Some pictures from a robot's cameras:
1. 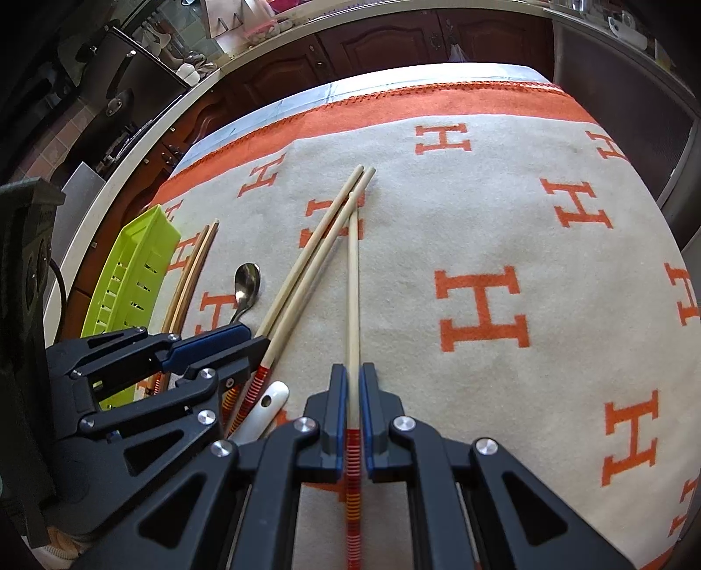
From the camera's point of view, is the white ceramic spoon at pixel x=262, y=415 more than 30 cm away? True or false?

False

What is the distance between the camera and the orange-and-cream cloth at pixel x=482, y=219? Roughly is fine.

It's 14 cm away.

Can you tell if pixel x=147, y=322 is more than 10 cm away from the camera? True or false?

True

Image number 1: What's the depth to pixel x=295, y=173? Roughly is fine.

22 cm or so.

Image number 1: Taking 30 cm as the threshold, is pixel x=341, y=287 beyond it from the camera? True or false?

False

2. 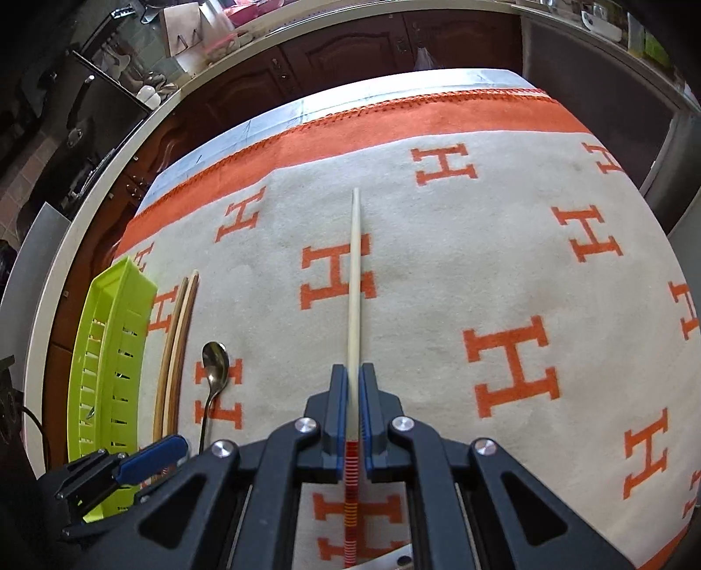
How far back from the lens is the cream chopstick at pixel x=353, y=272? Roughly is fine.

Somewhere near 15 cm.

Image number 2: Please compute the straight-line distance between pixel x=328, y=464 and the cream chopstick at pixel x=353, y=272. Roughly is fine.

Straight line: 11 cm.

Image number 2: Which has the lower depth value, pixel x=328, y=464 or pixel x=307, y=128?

It looks like pixel x=328, y=464 is nearer.

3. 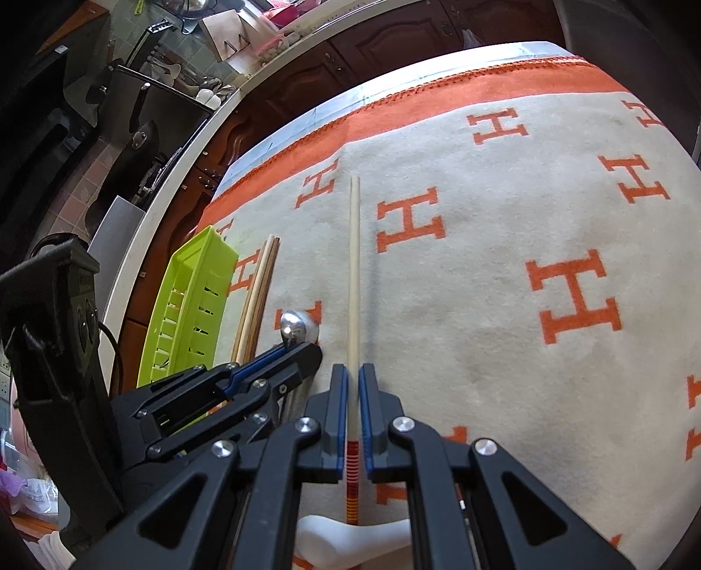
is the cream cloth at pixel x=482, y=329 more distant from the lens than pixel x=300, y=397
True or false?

False

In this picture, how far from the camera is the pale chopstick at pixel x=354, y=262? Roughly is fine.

It's about 15 cm away.

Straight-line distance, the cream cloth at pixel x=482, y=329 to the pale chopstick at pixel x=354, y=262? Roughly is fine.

It comes to 8 cm.

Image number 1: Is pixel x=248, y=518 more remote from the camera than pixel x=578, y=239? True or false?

False

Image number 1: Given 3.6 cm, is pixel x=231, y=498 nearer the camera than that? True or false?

False

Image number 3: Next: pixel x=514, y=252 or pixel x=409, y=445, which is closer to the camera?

pixel x=409, y=445

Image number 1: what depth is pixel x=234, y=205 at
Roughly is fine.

Close to 23 cm.

